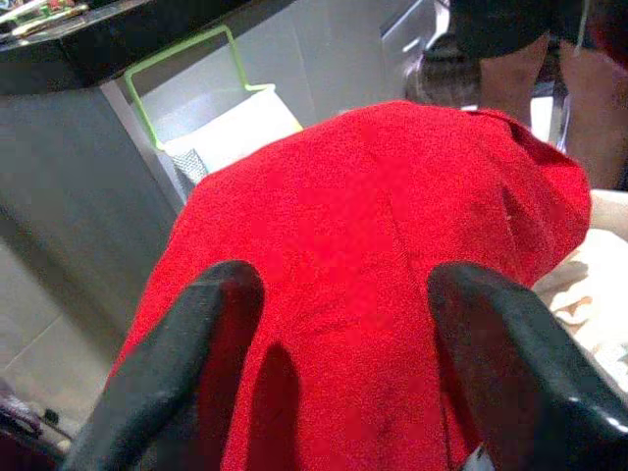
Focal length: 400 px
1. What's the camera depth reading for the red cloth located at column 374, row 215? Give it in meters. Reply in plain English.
It's about 0.148 m away.
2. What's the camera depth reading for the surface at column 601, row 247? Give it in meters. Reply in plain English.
It's about 0.327 m away.
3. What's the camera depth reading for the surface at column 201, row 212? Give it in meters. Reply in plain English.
It's about 0.193 m away.
